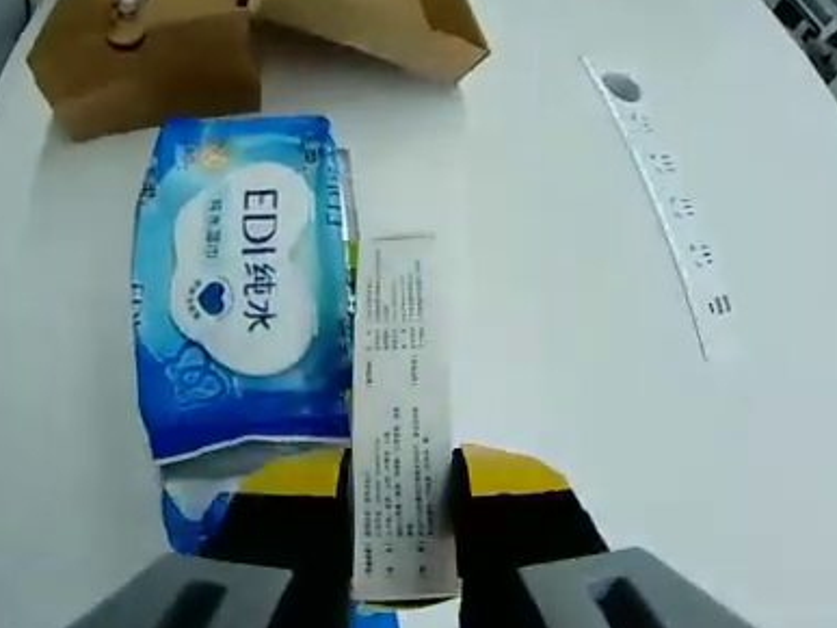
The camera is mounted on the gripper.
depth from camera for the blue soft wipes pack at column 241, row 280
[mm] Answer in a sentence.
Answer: In camera coordinates, the blue soft wipes pack at column 241, row 280 has a depth of 209 mm.
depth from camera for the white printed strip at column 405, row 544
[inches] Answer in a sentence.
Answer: Relative to the camera, the white printed strip at column 405, row 544 sits at a depth of 3.7 in.
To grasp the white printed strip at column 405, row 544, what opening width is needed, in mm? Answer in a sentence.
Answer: The breadth of the white printed strip at column 405, row 544 is about 26 mm.
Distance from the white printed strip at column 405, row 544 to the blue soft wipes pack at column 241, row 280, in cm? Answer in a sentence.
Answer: The blue soft wipes pack at column 241, row 280 and the white printed strip at column 405, row 544 are 15.1 cm apart.
